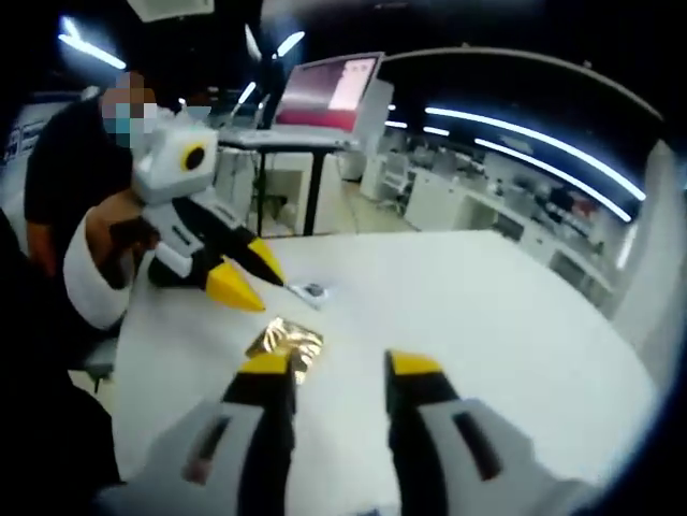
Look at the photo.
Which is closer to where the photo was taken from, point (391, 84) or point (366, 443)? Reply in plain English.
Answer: Looks like point (366, 443).
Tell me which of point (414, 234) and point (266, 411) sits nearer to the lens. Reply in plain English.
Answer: Looks like point (266, 411).
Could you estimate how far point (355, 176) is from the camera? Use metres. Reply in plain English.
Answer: 4.25 metres or so.
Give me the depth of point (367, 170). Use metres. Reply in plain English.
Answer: Somewhere near 3.52 metres.
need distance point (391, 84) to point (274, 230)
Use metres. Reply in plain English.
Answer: It comes to 3.92 metres.
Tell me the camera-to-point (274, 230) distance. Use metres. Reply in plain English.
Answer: 1.94 metres from the camera.
